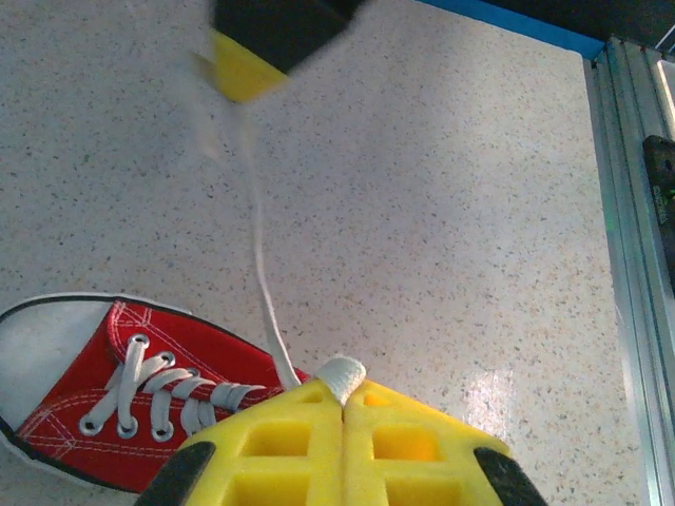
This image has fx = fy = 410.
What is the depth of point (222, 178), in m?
0.316
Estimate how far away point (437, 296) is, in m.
0.293
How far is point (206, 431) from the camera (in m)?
0.068
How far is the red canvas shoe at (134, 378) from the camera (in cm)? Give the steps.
Actual size: about 8.6 cm
Endpoints: (110, 486), (152, 303)
Size in the image = sqrt((152 - 110)^2 + (486 - 303)^2) = 188 px
Depth = focal length * actual size / size in the image = 410 * 8.6 / 188 = 18.8 cm
